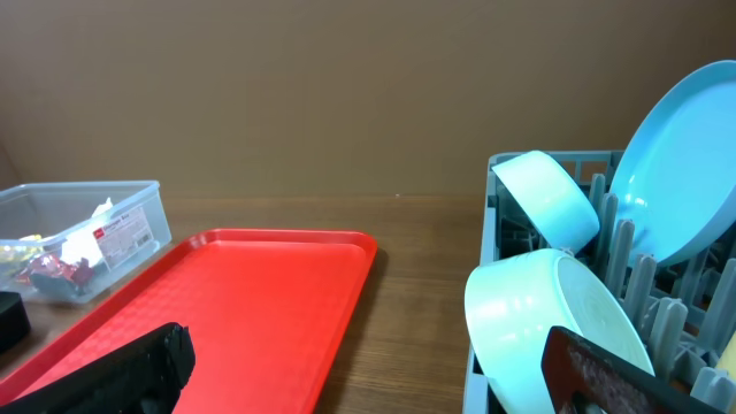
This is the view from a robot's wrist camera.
1. Please estimate how far the spot at pixel <553, 373> lies from the spot at pixel <281, 352>. Give it in cm. Tell me briefly.
Somewhere around 30.0 centimeters.
2. What's the difference between how far the spot at pixel <281, 352> is and how far the spot at pixel <152, 372> is from the camera in cm? Answer in a sentence.
It's 26.7 centimeters farther away.
3. What's the distance from my viewpoint to the spot at pixel <546, 174> in cm? Tell me briefly.
32.5 centimeters from the camera.
4. How much distance separates the camera from the spot at pixel <396, 55> in cm? Answer in a sentence.
The depth is 55.1 centimeters.
5. Which has the larger depth value, the spot at pixel <553, 373> or the spot at pixel <94, 62>? Answer in a sentence.
The spot at pixel <94, 62> is the farther one.
6. Less than 100 centimeters from the camera: is that where the spot at pixel <247, 94> is? Return a boolean.
true
